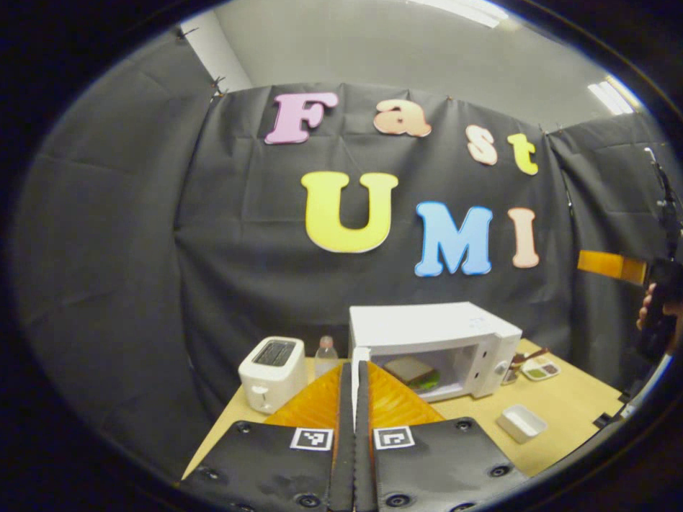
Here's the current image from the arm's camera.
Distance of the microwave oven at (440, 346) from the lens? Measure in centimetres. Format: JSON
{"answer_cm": 46.0}
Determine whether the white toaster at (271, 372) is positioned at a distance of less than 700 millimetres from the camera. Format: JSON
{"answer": true}
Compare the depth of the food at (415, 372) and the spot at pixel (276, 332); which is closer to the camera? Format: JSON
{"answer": "food at (415, 372)"}
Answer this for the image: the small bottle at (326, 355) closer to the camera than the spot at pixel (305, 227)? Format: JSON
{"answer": true}
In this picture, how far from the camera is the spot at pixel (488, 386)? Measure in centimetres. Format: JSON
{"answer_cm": 45.6}
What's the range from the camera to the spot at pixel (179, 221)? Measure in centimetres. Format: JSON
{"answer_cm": 73.0}
